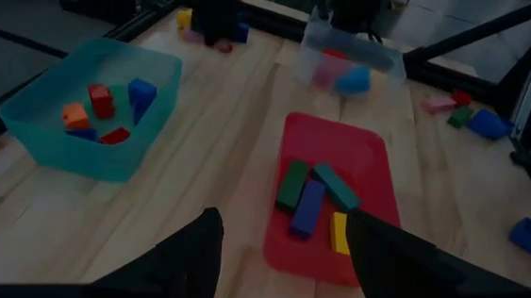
Query: I'd like to know the width of the orange block located at (75,119). (Unit: cm) Leave out the unit.
Result: 2.5
Query: what depth is the orange block located at (75,119) at
(Unit: cm) Leave out the unit.
Result: 34.3
Query: Estimate, in the real 3D scene, the distance from the green bar located at (291,185) to the red block located at (461,97). (Unit: cm) Leave out the unit.
Result: 46.9
Query: Depth of the red block located at (461,97) from the viewer? (Unit: cm) Leave out the unit.
Result: 60.7
